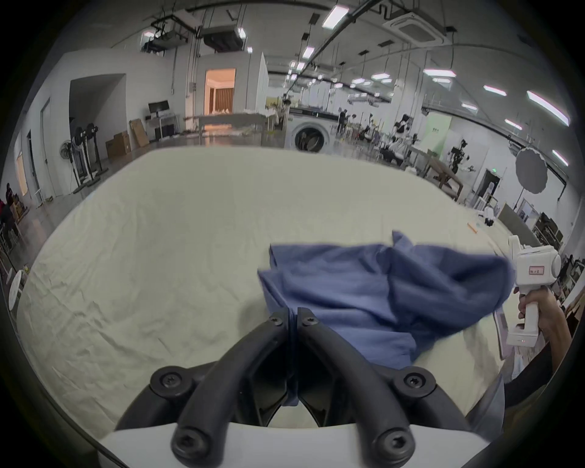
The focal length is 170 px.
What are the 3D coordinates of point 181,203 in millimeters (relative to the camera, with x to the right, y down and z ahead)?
(-272, -75, 360)

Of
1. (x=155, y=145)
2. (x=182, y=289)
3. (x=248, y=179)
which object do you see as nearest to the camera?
(x=182, y=289)

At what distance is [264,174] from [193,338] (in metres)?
0.500

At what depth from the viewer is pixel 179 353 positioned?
143 mm

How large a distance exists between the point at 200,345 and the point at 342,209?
420 mm

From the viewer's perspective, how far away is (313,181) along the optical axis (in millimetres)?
551

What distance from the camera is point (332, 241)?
0.339 m

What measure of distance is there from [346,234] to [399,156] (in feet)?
16.542

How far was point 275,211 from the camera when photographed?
38.7 centimetres

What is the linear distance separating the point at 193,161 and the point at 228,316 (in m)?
0.656

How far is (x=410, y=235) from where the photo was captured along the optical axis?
1.316ft

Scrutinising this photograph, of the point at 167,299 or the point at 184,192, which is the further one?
the point at 184,192

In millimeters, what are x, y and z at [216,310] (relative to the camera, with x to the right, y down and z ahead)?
(-100, 100, 199)

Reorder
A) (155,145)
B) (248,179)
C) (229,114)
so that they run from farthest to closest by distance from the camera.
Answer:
(155,145) → (229,114) → (248,179)

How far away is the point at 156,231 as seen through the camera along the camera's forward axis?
27.8 cm

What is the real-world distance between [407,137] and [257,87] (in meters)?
5.127

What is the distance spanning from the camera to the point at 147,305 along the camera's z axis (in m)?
0.172

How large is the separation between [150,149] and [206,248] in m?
4.737

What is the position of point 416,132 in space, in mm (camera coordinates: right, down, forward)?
(4974, -4136, 4978)

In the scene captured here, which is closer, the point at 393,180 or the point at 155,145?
the point at 393,180

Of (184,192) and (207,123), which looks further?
(207,123)

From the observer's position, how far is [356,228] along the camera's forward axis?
38.7 centimetres

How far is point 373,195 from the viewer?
0.554m
